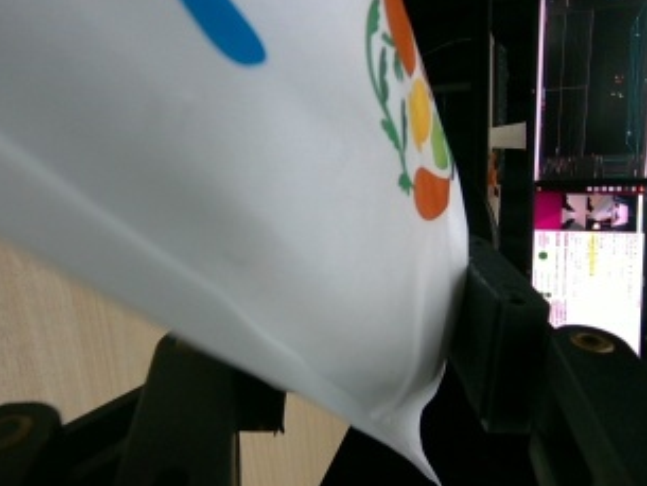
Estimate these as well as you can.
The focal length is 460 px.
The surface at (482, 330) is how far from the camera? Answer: Approximately 3.2 inches
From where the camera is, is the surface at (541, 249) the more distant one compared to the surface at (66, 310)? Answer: Yes
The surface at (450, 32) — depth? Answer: Approximately 62.3 inches
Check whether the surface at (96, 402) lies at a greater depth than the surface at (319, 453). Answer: No
